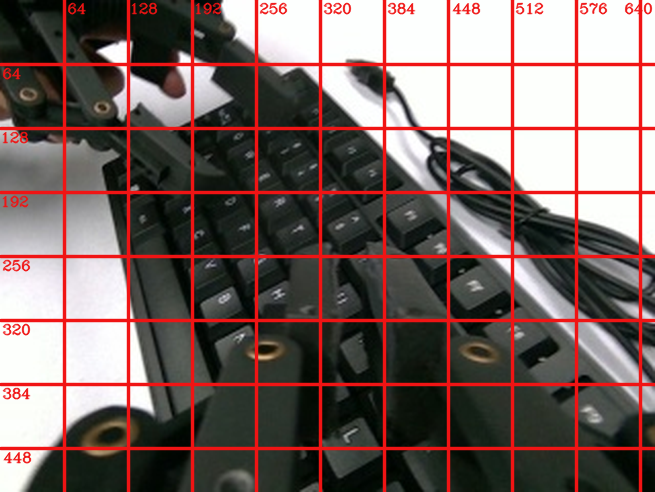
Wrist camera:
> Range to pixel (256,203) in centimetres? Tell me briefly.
Looking through the camera, pixel (256,203) is about 19.7 centimeters away.
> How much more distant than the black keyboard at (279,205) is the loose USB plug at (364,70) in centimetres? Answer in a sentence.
Relative to the black keyboard at (279,205), the loose USB plug at (364,70) is further back by 7.1 centimeters.
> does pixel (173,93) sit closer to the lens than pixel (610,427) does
no
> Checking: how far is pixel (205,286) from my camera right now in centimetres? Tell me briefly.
The picture puts pixel (205,286) at a depth of 17.4 centimeters.
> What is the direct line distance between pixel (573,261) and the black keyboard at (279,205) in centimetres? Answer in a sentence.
A straight line from pixel (573,261) to the black keyboard at (279,205) would be 11.5 centimeters long.
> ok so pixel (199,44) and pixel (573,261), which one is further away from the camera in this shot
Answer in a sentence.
Measured from the camera, the farther of pixel (199,44) and pixel (573,261) is pixel (199,44).
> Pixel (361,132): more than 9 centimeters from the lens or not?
yes
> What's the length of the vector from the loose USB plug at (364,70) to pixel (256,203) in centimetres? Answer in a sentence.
The segment joining the loose USB plug at (364,70) and pixel (256,203) has a length of 12.0 centimeters.
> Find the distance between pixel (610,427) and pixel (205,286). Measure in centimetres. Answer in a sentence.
A string stretched from pixel (610,427) to pixel (205,286) would measure 13.5 centimeters.
